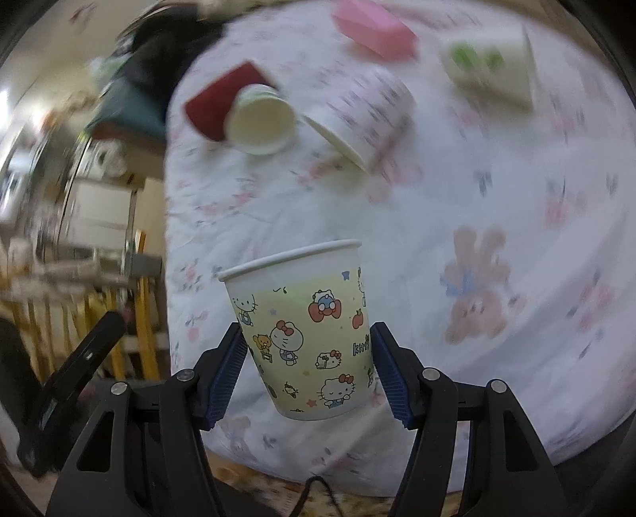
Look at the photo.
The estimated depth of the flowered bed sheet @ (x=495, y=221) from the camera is 130 mm.
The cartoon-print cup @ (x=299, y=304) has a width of 52 mm.
